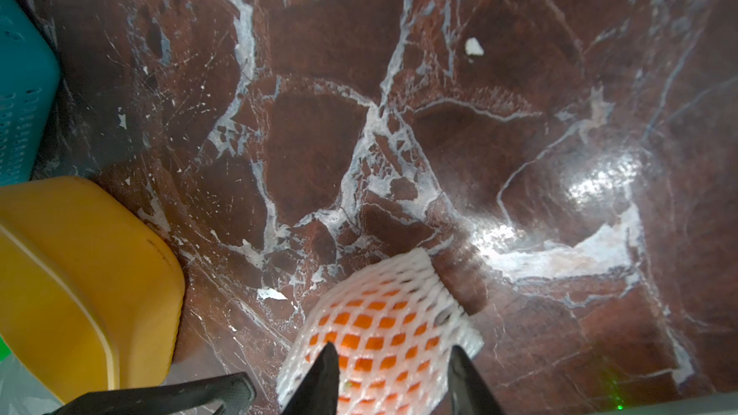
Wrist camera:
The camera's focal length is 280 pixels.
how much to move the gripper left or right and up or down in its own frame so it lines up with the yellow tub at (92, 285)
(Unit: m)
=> 0.198m left; 0.045m down
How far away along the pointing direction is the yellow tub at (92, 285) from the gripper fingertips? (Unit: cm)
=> 7.7cm
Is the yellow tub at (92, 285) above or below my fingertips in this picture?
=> above
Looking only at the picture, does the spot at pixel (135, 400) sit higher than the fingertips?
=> no
